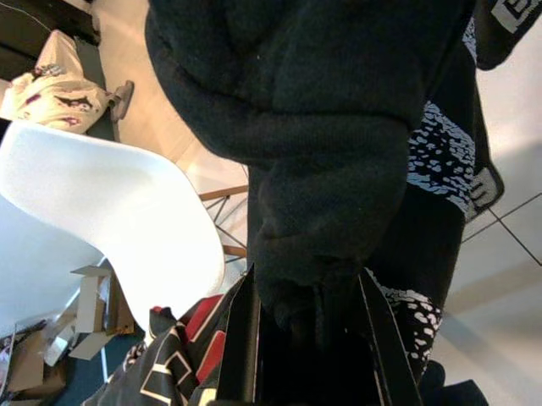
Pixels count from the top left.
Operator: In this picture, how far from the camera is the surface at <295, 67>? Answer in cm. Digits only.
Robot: 6.6
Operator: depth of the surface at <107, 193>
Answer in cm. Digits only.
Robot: 91.9
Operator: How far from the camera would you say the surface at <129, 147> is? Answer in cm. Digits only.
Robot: 87.5
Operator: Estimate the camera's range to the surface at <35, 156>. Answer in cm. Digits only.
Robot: 82.8
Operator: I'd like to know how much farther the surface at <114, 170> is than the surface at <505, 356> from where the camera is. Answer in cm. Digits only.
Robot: 14.6
